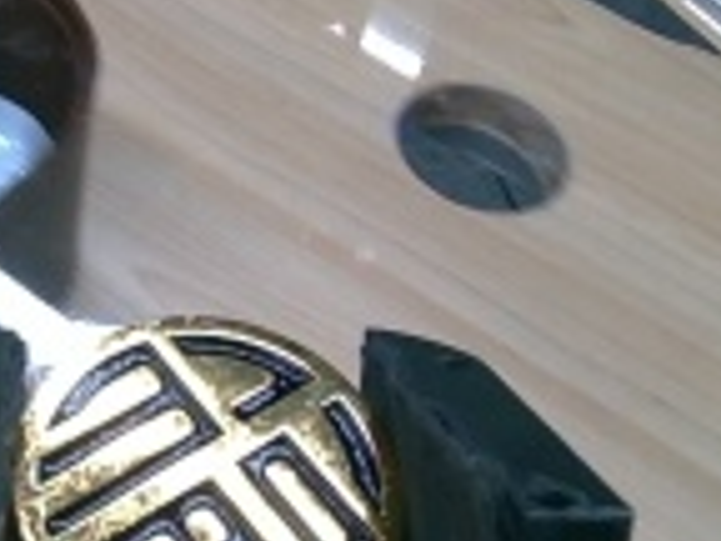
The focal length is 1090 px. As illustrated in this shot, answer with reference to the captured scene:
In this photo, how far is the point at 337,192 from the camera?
0.304m

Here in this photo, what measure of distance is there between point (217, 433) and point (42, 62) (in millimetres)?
175

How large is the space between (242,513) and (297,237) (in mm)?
206

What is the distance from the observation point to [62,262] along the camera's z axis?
0.245 m

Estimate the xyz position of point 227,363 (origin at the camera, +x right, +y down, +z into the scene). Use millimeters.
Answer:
(-12, 8, 94)

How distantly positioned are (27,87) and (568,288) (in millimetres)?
149

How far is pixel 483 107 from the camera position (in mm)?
340

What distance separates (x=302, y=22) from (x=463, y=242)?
3.56 inches

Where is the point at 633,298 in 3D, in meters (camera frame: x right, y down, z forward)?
(0.068, 0.008, 0.308)

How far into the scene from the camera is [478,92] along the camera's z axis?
34.3cm

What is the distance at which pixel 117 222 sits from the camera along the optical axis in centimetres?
27.9

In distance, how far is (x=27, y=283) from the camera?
9.15 inches

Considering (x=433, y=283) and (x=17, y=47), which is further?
(x=433, y=283)

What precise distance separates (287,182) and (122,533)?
8.77 inches

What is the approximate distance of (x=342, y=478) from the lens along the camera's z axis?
0.090 metres

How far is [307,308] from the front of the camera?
279 mm

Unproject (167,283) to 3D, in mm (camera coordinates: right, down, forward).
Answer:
(-49, 3, 271)

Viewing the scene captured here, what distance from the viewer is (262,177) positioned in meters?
0.301

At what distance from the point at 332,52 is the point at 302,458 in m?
0.261
